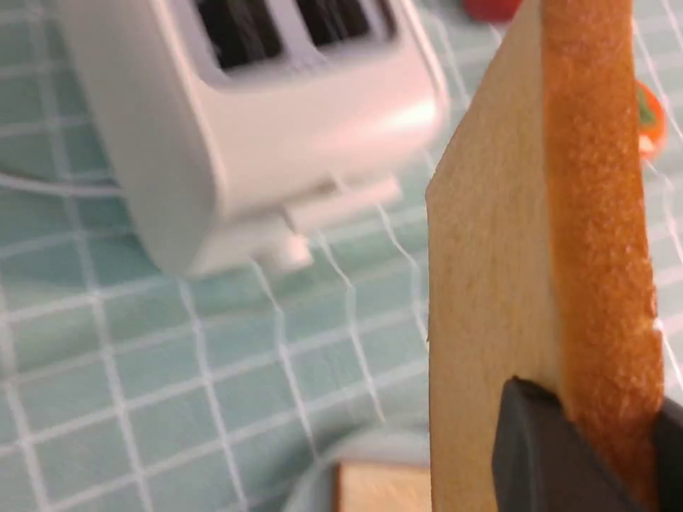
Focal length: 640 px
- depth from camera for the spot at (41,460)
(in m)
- Depth: 0.333 m.
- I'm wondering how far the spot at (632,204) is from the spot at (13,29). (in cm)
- Around 39.4 cm.
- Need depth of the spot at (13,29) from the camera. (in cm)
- 38.5 cm or so.
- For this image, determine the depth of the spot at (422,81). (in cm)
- The spot at (422,81) sits about 28.1 cm away.
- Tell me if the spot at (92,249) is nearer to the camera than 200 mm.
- No
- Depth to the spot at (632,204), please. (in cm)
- The camera is 10.2 cm from the spot at (632,204).
